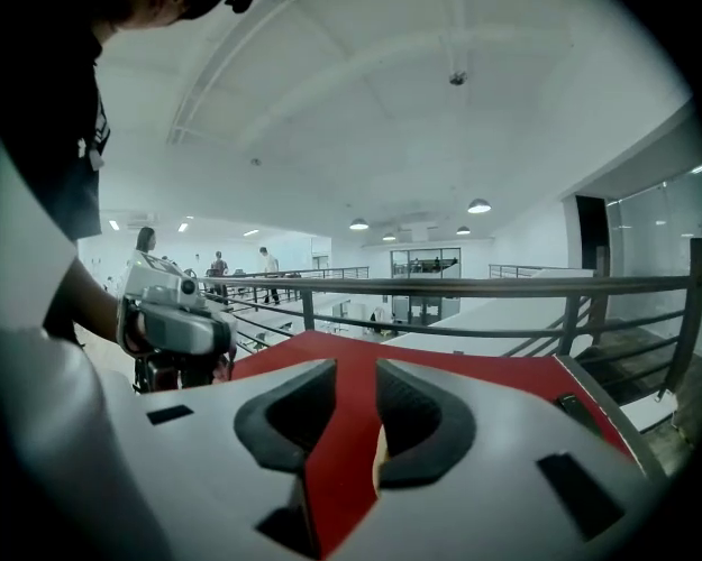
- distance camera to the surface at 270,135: 8 ft
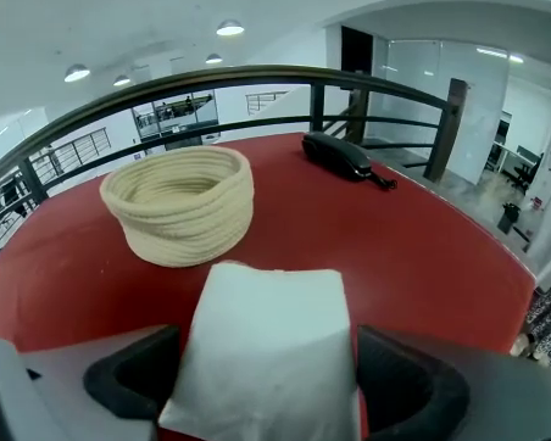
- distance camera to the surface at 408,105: 11 ft
